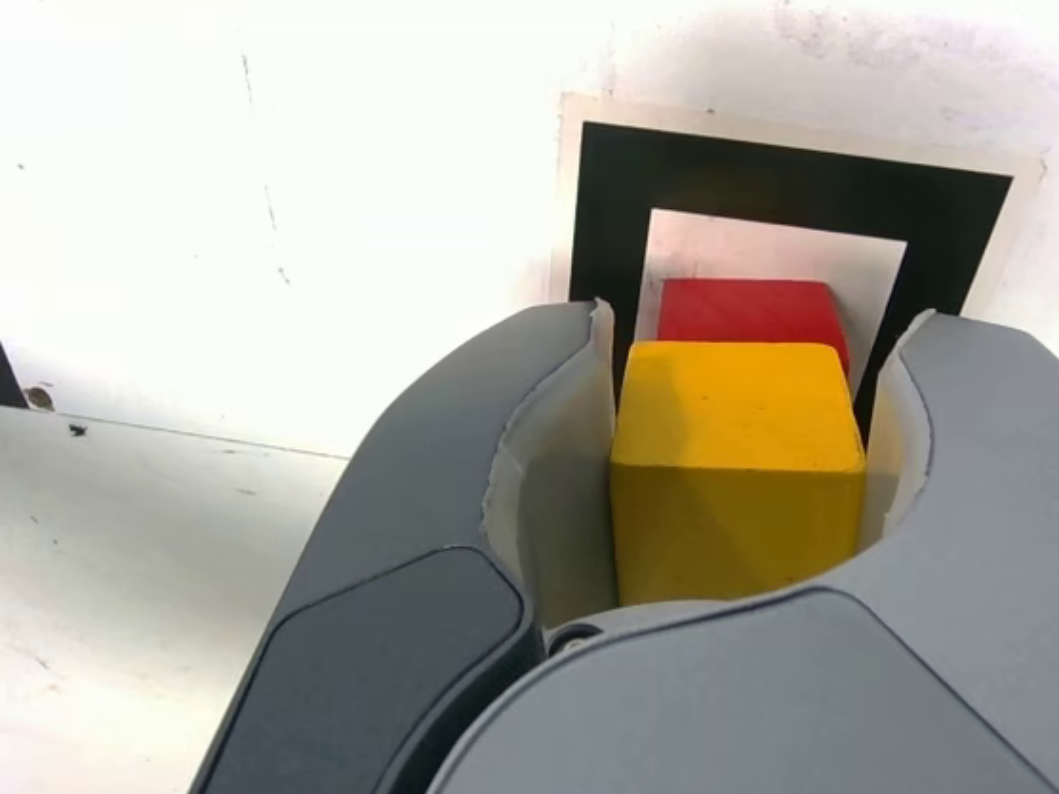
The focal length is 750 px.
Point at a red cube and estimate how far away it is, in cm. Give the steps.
Pixel: (699, 309)
Edges: (661, 297), (841, 328)
Size in pixels = √((841 - 661)² + (328 - 297)²) = 183 px
Physical size ≈ 4.2 cm
Depth = focal length × physical size / size in pixels = 750 × 4.2 / 183 = 17.2 cm
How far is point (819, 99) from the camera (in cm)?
16.1
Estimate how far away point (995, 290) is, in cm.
17.9
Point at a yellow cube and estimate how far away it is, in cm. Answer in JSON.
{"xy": [738, 452], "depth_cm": 11.6}
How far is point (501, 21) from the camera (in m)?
0.16
